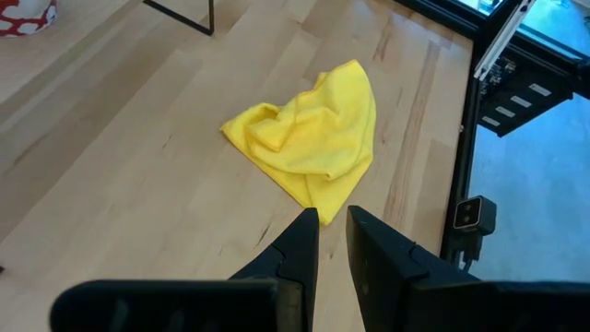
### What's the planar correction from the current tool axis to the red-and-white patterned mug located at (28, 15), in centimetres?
left 22.9 and up 9.0

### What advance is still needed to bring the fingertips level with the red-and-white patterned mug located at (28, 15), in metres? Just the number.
0.171

